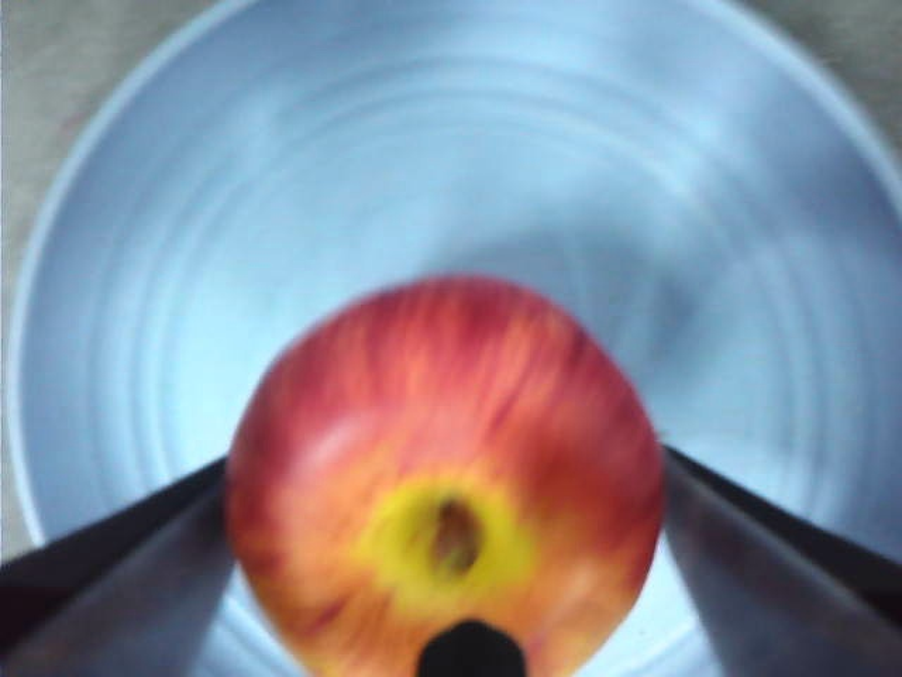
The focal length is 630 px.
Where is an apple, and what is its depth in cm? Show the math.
Pixel: (446, 464)
Endpoints: (227, 476), (661, 476)
Size in the image = 661 - 227 = 434 px
Physical size ~ 6.4 cm
Depth = focal length * physical size / size in the image = 630 * 6.4 / 434 = 9.3 cm
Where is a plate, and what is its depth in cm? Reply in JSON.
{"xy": [650, 162], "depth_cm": 13.9}
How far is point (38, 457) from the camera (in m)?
0.144
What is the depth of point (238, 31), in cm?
11.5
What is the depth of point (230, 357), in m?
0.154
